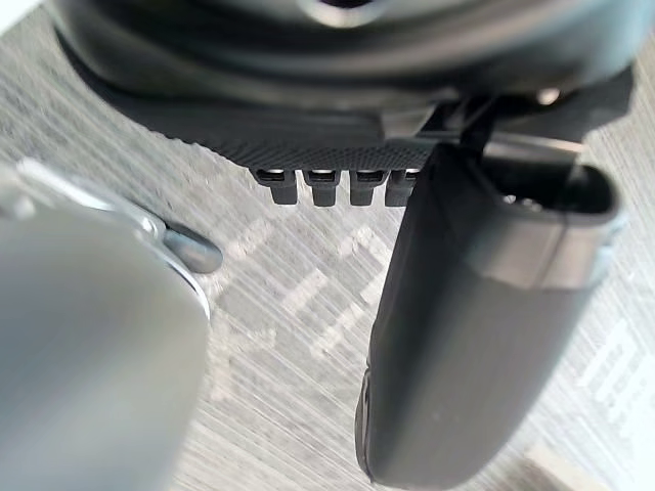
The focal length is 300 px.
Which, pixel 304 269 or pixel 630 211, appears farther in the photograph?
pixel 630 211

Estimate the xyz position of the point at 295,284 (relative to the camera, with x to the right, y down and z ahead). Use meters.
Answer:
(-0.097, 0.050, 0.625)

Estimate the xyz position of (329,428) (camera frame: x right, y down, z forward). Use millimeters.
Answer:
(-32, 390, 713)

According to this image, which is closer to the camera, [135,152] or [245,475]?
[135,152]

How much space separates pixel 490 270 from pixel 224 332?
0.620 m

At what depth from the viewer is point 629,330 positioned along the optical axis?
1073 mm

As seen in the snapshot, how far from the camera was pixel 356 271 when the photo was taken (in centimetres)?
66.6

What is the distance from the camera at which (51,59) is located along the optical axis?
0.443 metres

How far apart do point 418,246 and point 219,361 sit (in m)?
0.635

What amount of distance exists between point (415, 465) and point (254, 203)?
21.55 inches

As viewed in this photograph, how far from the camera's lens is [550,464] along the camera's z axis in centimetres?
88.6

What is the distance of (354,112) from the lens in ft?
0.164

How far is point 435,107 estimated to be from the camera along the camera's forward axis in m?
0.049

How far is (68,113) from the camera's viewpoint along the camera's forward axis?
45.8cm

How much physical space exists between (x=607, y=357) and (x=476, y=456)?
1338mm

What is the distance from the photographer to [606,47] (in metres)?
0.040

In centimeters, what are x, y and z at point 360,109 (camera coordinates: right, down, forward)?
(0.3, -2.4, 5.0)

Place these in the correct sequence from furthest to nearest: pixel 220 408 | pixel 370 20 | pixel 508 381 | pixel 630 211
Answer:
pixel 630 211, pixel 220 408, pixel 508 381, pixel 370 20

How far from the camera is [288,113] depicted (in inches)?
1.98

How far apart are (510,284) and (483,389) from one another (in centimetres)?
2.5

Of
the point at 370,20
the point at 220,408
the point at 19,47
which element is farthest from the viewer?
the point at 220,408

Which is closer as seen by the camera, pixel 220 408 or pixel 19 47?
pixel 19 47

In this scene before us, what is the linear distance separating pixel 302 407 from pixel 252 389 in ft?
0.405
